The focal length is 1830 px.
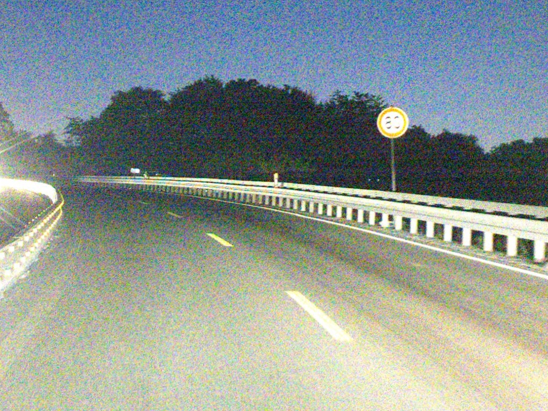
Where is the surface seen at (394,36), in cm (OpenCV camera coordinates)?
(296, -412, 4508)

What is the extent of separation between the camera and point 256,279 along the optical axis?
23518mm

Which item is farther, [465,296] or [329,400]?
[465,296]

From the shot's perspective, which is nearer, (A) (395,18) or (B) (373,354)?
(B) (373,354)

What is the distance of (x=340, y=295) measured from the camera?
20.9 metres

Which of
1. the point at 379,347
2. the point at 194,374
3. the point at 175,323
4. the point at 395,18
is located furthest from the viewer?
the point at 395,18

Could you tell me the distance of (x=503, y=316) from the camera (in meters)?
18.3

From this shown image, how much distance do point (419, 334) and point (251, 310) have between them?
275 cm

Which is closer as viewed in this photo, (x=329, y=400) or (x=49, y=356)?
(x=329, y=400)

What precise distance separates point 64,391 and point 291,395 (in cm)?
149

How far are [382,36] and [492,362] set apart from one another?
31.3 metres

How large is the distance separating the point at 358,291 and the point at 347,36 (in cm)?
2387

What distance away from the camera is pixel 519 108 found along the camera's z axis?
147 feet

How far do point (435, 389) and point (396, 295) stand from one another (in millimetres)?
8444

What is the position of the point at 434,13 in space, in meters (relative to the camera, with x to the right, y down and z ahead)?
(3.94, -4.66, 44.96)

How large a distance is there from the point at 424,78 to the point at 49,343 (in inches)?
1215

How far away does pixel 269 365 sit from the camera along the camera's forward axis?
1370 centimetres

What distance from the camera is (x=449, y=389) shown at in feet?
40.4

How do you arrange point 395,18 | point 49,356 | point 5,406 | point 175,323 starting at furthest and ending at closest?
1. point 395,18
2. point 175,323
3. point 49,356
4. point 5,406

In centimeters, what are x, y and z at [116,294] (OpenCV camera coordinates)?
(-179, 100, 2079)

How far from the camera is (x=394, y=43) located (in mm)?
45036

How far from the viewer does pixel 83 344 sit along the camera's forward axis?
49.6ft

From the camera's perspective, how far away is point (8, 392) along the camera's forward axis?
12.0m
